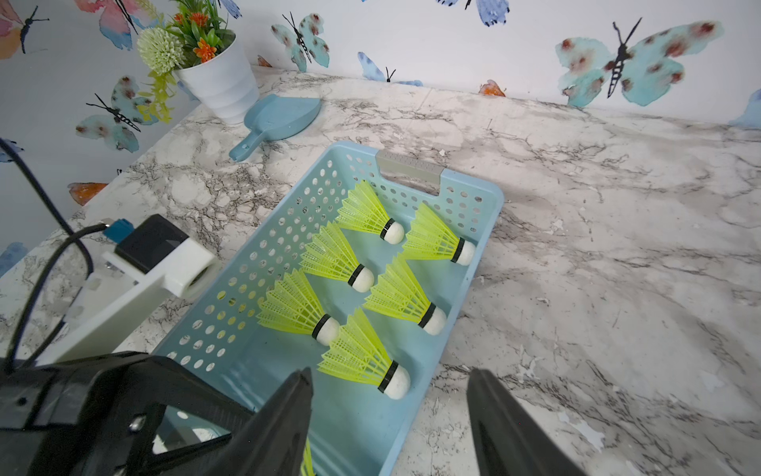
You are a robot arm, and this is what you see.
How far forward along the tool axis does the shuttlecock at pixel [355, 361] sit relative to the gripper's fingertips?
11.3 cm

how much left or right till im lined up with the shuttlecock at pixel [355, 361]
2.7 cm left

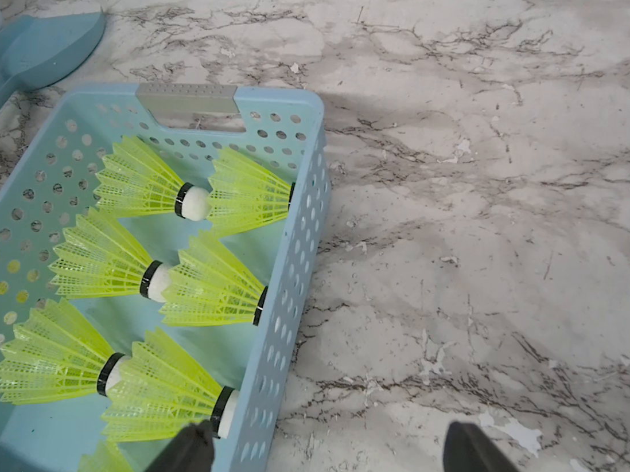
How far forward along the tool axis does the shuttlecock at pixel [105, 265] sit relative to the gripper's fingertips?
16.0 cm

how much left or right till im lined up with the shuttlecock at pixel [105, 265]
14.6 cm left

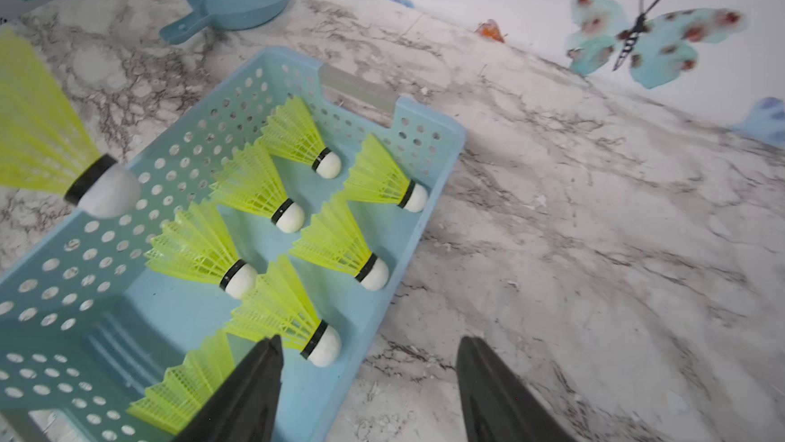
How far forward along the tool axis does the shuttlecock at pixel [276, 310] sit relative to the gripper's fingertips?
8.6 cm

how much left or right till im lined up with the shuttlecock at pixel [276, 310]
5.9 cm left

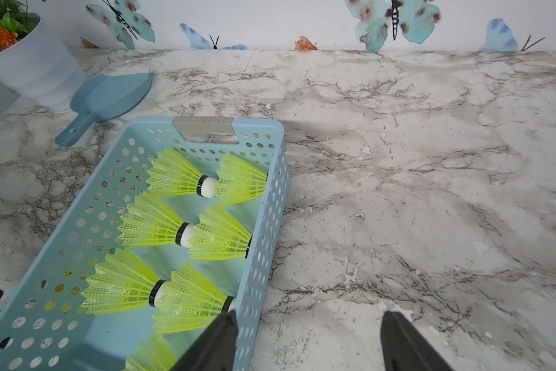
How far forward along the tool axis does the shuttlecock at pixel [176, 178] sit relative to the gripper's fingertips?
20.9 cm

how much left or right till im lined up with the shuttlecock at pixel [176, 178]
15.9 cm left

